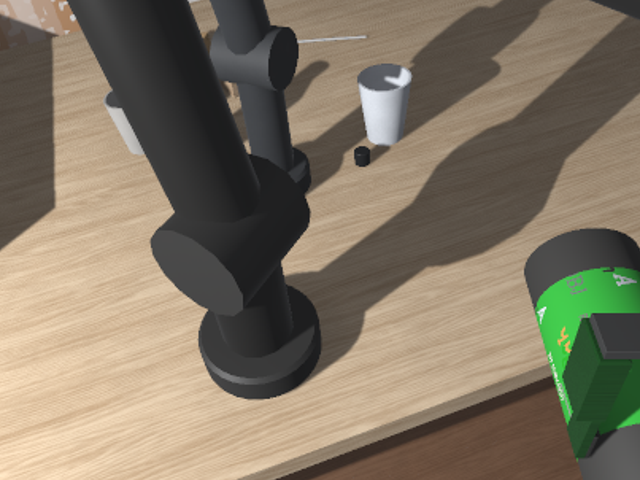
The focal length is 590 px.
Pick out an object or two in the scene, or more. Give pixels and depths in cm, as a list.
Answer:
- cup (385,104): 74.2 cm

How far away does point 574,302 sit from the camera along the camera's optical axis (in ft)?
1.42

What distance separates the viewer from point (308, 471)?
1306 millimetres

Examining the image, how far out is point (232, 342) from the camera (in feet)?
1.76

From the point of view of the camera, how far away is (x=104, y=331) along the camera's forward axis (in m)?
0.62

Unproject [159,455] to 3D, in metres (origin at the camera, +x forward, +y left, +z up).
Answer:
(0.525, 0.144, -0.190)

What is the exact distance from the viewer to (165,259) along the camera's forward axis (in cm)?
45.8

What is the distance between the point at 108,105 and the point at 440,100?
0.48m

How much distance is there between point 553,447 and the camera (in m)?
1.31

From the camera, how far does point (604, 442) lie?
371 mm

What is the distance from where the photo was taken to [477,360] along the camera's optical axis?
1.860 feet

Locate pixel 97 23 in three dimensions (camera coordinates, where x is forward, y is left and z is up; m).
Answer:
(0.327, 0.131, 0.127)
